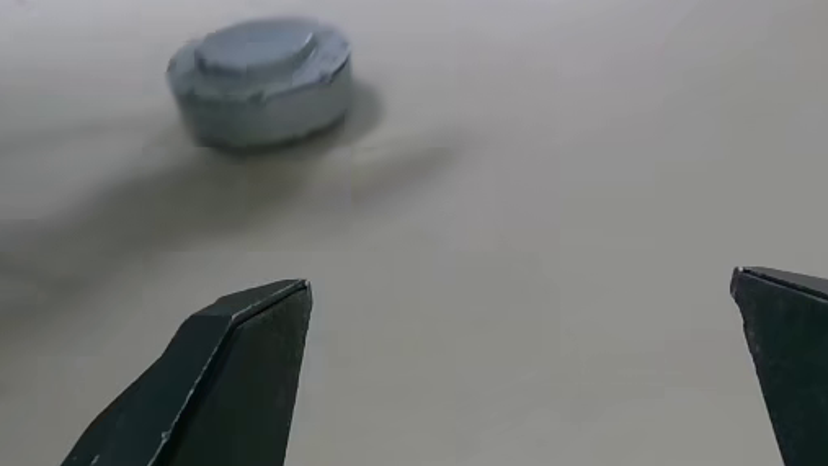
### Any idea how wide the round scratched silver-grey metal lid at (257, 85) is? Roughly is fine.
~8 centimetres.

